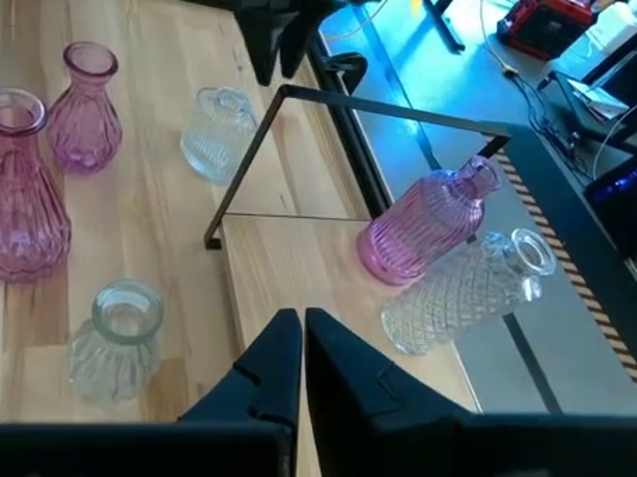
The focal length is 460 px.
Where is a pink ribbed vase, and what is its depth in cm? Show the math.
Location: (436, 216)
Edge pixels: (367, 269), (493, 169)
Apparent size = √((493 - 367)² + (269 - 169)²) = 161 px
Actual size ≈ 12.9 cm
Distance = focal length · actual size / apparent size = 460 · 12.9 / 161 = 36.9 cm
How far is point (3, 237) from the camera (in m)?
0.30
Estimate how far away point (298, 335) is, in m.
0.09
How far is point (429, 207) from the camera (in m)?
0.35
